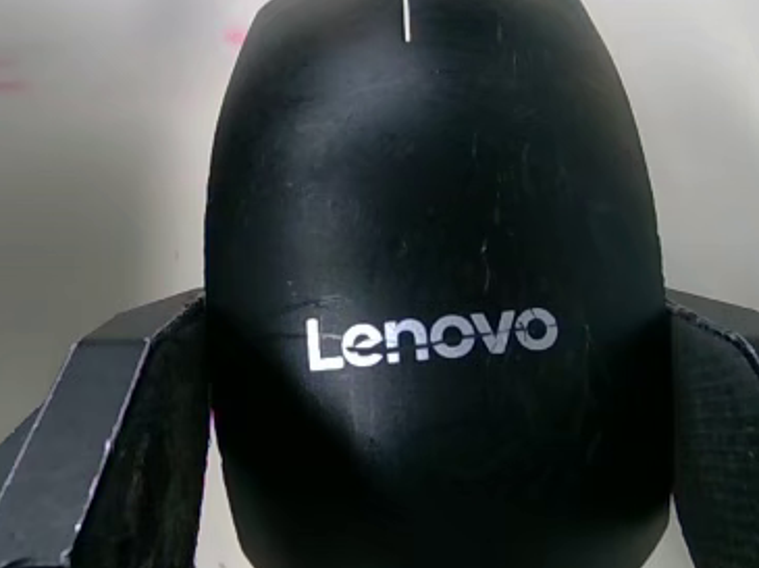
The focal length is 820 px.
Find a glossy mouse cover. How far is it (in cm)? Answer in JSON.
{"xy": [441, 350], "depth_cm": 8.6}
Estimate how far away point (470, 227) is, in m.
0.091
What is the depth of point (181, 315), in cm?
9.2
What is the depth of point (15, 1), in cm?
30.7
